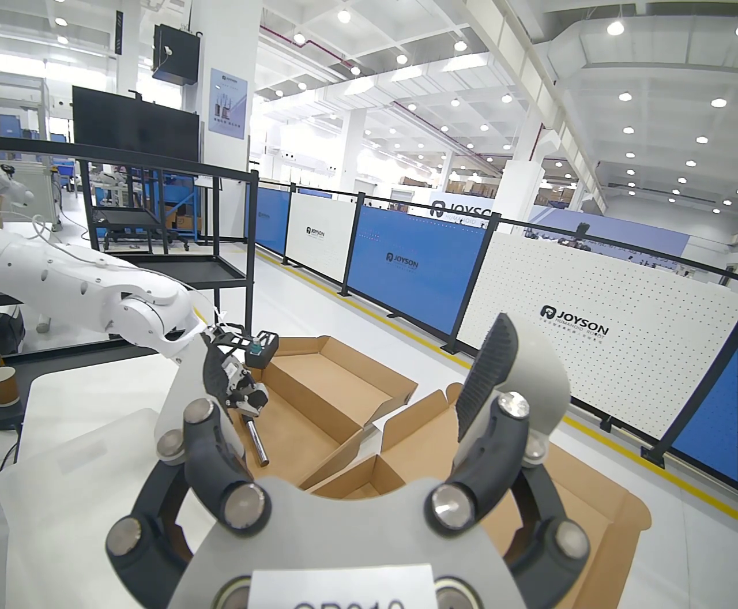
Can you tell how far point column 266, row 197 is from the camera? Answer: 150.4in
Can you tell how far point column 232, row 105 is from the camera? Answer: 100.6in
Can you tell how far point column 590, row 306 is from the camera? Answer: 56.7in
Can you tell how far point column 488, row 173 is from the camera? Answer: 221.6in
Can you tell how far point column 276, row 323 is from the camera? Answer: 81.0in
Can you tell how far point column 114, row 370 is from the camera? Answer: 23.2in
